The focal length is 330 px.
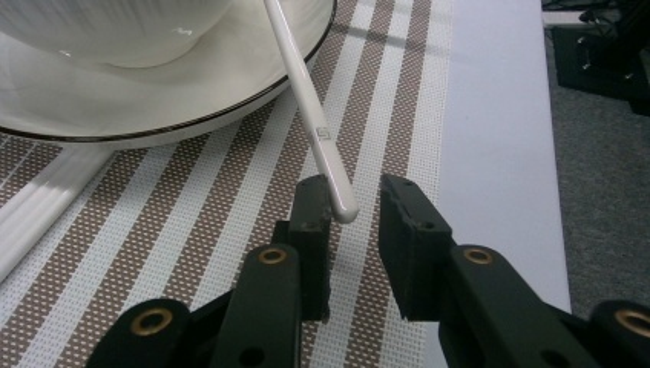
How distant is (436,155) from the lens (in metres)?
0.154

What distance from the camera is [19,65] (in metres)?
0.156

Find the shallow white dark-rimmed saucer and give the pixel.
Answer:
(190, 100)

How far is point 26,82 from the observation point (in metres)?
0.152

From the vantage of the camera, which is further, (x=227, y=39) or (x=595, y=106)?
(x=595, y=106)

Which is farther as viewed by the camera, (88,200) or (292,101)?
(292,101)

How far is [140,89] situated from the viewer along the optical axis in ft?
0.499

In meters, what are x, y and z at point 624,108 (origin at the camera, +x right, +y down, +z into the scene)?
(0.969, -0.243, 1.068)

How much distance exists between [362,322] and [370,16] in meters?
0.171

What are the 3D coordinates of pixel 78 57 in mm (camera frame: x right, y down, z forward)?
(-91, -47, 123)

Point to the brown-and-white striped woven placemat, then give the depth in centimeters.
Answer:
(232,223), 13.2 centimeters

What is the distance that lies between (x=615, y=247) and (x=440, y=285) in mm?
1050

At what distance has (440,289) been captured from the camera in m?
0.075

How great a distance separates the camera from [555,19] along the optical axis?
4.025 feet

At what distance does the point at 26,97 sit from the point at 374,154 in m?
0.156

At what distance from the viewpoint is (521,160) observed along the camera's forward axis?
6.18 inches

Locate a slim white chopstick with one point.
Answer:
[311,115]

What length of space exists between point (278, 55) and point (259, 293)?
136 mm

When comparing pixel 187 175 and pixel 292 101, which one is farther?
pixel 292 101

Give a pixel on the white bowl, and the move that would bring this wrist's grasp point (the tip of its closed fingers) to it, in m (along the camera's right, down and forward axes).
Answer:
[115, 25], offset (-0.077, -0.058, -0.004)

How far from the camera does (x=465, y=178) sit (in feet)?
0.492
